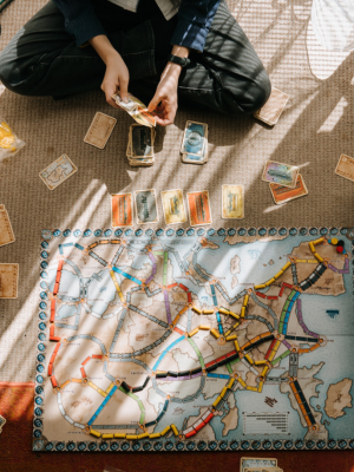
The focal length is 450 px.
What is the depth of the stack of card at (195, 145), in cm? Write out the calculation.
Endpoints: (196, 121), (193, 163)
Actual span ≈ 14.5 cm
Span in pixels = √((196 − 193)² + (163 − 121)²) = 42 px
Distance from the camera = focal length × actual span / span in pixels = 450 × 14.5 / 42 = 155.4 cm
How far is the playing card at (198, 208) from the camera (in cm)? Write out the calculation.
Endpoints: (197, 191), (201, 225)
Actual span ≈ 11.5 cm
Span in pixels = √((201 − 197)² + (225 − 191)²) = 34 px
Distance from the camera = focal length × actual span / span in pixels = 450 × 11.5 / 34 = 152.2 cm
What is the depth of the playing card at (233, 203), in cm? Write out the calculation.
Endpoints: (233, 184), (233, 219)
Actual span ≈ 11.6 cm
Span in pixels = 219 − 184 = 35 px
Distance from the camera = focal length × actual span / span in pixels = 450 × 11.6 / 35 = 149.1 cm
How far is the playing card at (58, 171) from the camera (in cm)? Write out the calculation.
Endpoints: (44, 183), (72, 161)
Actual span ≈ 12.1 cm
Span in pixels = √((72 − 44)² + (183 − 161)²) = 36 px
Distance from the camera = focal length × actual span / span in pixels = 450 × 12.1 / 36 = 151.2 cm
